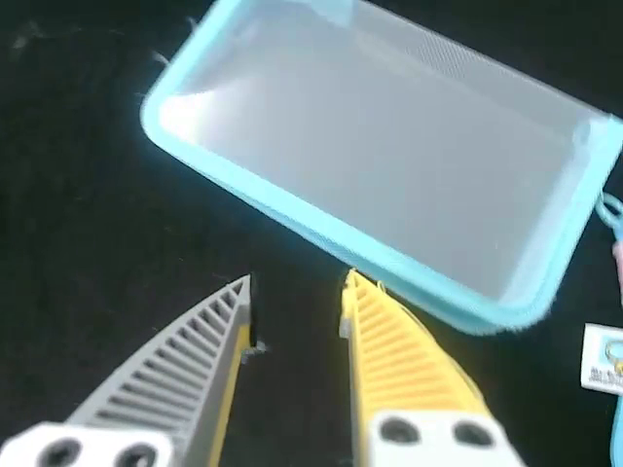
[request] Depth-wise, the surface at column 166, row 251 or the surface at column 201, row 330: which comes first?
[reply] The surface at column 201, row 330.
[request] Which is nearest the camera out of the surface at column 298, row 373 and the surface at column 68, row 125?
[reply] The surface at column 298, row 373.
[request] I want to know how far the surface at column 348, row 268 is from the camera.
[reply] 220 millimetres.
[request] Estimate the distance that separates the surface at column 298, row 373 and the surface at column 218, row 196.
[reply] 98 millimetres.
